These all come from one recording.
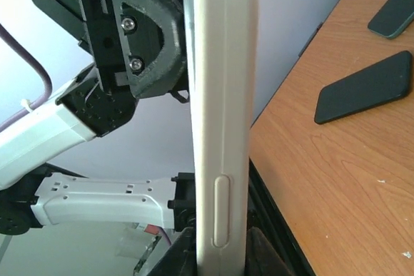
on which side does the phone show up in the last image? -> Right
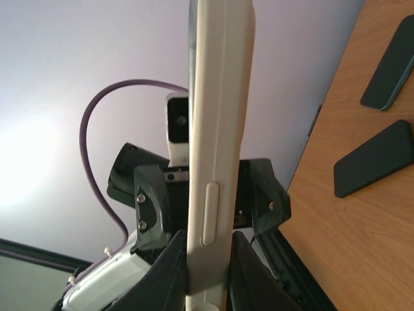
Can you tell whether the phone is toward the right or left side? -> Right
